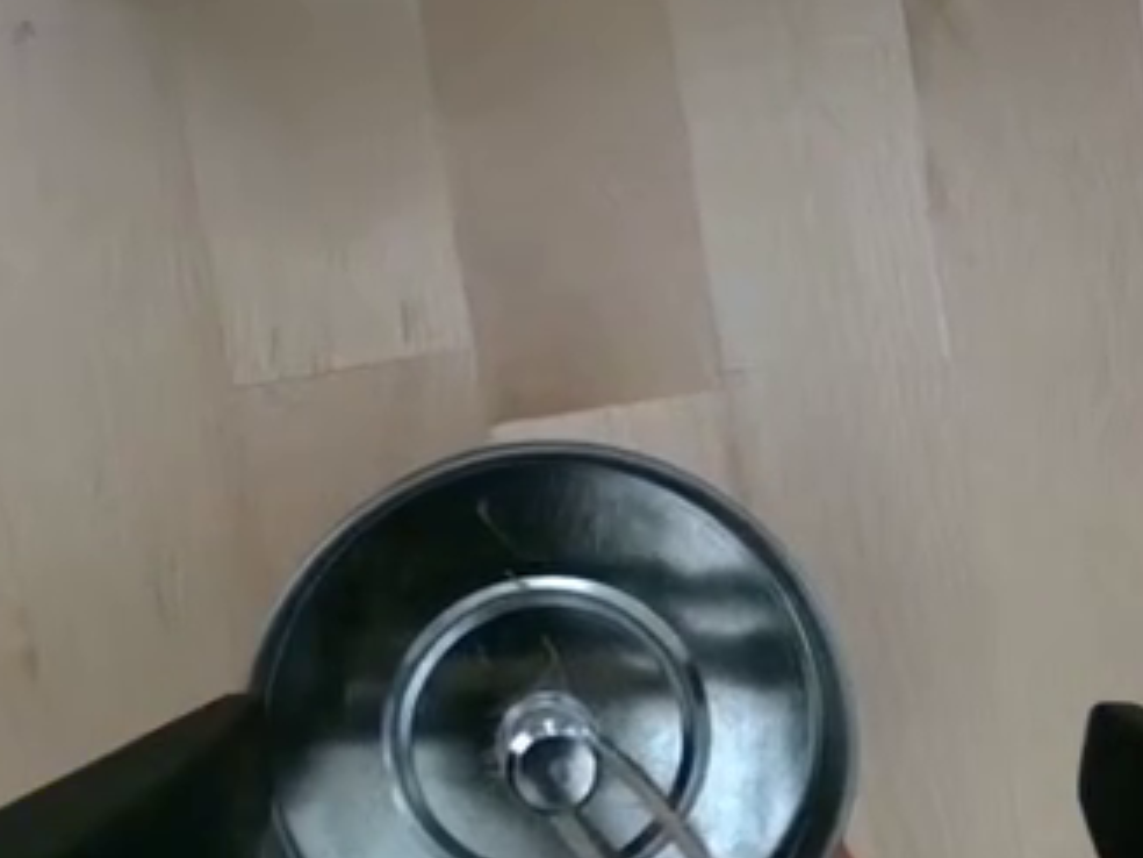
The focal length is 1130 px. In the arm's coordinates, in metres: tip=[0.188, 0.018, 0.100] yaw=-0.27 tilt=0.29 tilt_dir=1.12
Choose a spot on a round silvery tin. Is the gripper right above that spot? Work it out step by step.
Round silvery tin: at (548, 748)
Going straight down, the gripper lands at: (660, 702)
Gap right in the picture ≈ -0.014 m
Gap up in the picture ≈ -0.004 m
Picture right, in the arm's axes = (cos(yaw), sin(yaw)) = (cos(-0.27), sin(-0.27)) = (0.964, -0.267)
Picture up, in the arm's axes = (-sin(yaw), cos(yaw)) = (0.267, 0.964)
Move = gap right × picture right + gap up × picture up = -0.014 × (0.964, -0.267) + (-0.004) × (0.267, 0.964) = (-0.015, 0.000) m
Target = tip + move = (0.188, 0.018) + (-0.015, 0.000) = (0.173, 0.018) m
Length of the move = √((-0.015)² + 0.000²) = 0.015 m
Lined up (within 0.02 m)? 0.015 < 0.02, so yes
